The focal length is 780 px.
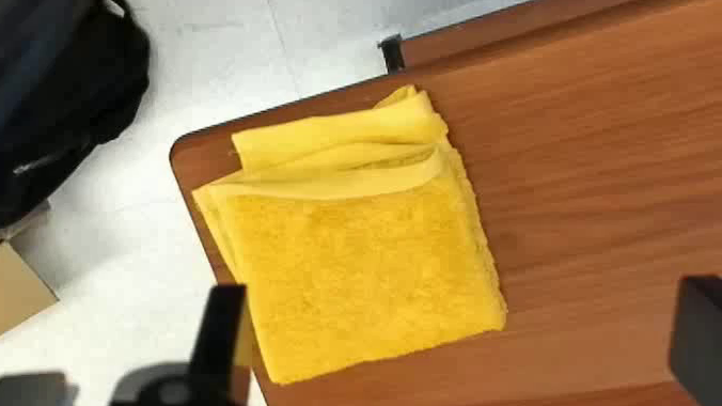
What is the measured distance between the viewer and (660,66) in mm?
452

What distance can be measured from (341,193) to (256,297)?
0.097 meters

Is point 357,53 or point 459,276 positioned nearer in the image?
point 459,276

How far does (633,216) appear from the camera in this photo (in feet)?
1.588

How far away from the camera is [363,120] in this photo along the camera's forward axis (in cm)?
48.9

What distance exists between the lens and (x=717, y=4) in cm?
43.6

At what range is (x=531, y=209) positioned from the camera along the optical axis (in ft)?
1.628

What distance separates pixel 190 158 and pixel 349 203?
0.123 m

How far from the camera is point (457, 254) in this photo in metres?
0.504

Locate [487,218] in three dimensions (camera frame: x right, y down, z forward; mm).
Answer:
(81, 10, 504)

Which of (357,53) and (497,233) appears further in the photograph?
(357,53)

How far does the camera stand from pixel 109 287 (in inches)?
54.22

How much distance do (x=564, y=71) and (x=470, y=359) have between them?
0.672ft

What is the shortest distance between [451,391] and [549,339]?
8.0cm

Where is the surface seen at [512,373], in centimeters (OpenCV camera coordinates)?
(10.3, 11.7, 53.7)

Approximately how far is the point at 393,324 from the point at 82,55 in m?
0.753

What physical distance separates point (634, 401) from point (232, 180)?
12.06 inches

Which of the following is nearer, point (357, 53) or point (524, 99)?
point (524, 99)

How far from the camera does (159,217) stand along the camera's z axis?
1.310m

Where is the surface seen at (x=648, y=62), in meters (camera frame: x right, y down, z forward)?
(0.163, -0.079, 0.453)

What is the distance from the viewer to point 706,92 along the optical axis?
0.451 metres
